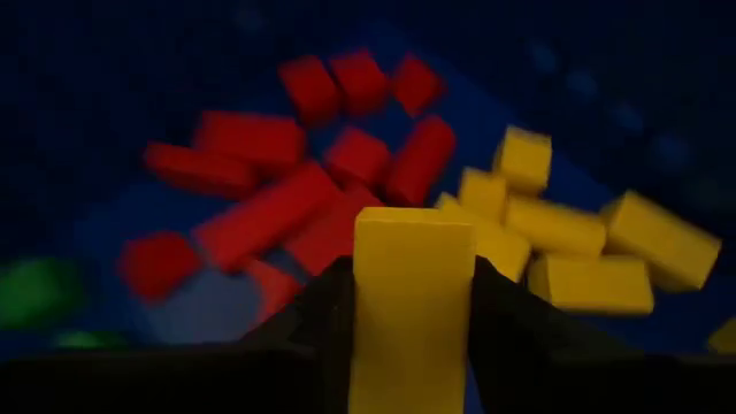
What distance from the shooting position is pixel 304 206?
237 millimetres

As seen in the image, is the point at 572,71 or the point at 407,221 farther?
the point at 572,71

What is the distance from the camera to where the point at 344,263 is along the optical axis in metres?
0.10

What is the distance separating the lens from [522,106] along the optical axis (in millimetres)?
271

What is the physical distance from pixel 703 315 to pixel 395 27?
301 millimetres

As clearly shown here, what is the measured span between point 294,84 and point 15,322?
8.24 inches

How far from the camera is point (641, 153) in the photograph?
22.8 cm

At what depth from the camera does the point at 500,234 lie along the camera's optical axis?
0.726 feet

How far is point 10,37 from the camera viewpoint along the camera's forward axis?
0.16 metres

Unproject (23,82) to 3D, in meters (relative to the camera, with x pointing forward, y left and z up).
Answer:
(0.170, 0.160, 0.058)

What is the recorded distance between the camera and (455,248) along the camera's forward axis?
3.51 inches

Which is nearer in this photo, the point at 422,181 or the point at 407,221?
the point at 407,221

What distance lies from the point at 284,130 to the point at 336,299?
7.32 inches

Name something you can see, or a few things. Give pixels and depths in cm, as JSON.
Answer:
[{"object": "yellow block", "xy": [412, 293], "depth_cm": 9.0}]

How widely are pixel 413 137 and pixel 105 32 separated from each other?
6.98 inches

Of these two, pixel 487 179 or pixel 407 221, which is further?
pixel 487 179

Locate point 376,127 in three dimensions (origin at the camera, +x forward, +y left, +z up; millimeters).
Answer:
(277, -4, 60)

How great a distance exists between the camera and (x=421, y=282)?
0.295 feet
